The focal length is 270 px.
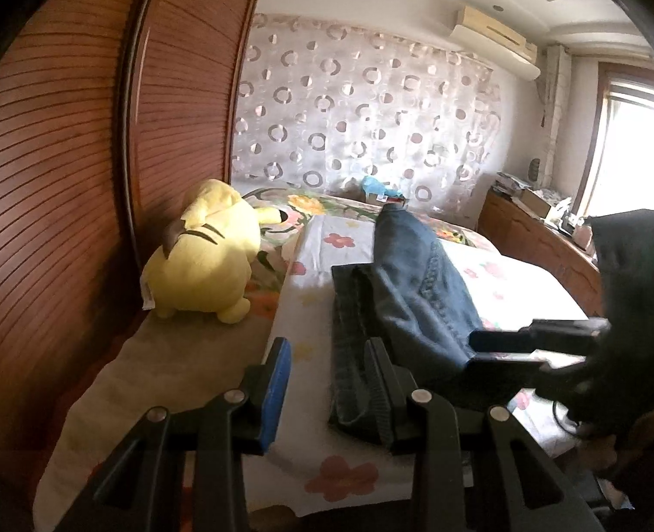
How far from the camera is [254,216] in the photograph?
692 mm

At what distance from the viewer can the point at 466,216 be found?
84.34 inches

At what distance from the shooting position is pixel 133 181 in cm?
48.0

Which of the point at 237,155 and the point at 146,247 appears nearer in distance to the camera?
the point at 146,247

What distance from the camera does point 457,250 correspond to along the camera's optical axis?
514 millimetres

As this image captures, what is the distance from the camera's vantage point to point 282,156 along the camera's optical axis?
1951 millimetres

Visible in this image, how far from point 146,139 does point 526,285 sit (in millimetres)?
937

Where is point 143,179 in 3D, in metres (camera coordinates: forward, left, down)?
(0.525, 0.458, -0.222)

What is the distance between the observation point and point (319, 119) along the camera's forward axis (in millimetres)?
1799

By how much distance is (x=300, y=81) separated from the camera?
5.369 feet

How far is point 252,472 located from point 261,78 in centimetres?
219.5

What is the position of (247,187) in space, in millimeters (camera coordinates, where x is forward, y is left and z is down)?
(2083, 660, -660)

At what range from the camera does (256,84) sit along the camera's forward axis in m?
1.629

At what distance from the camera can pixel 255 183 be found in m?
2.066

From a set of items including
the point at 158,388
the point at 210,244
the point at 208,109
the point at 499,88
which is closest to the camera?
the point at 158,388

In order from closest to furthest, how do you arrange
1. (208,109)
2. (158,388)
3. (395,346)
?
1. (395,346)
2. (158,388)
3. (208,109)

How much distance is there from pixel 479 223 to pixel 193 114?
2374 mm

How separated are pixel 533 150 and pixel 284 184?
2.362 m

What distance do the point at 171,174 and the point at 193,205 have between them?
0.263 m

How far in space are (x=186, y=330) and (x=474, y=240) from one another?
1.528 metres

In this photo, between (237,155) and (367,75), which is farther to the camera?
(237,155)

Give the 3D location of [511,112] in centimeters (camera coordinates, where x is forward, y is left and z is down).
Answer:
(163.2, -161.6, -138.0)

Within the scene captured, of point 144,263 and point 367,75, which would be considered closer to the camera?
point 144,263
